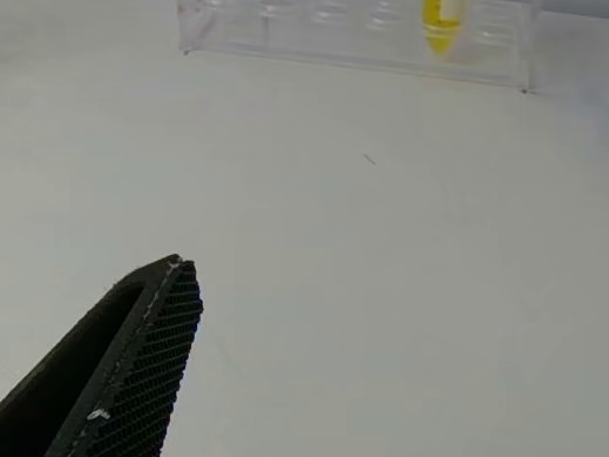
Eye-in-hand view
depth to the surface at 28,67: 51.4 centimetres.
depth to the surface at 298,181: 41.1 centimetres.
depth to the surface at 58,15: 58.6 centimetres.
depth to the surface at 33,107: 46.9 centimetres.
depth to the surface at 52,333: 31.4 centimetres.
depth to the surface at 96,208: 38.7 centimetres.
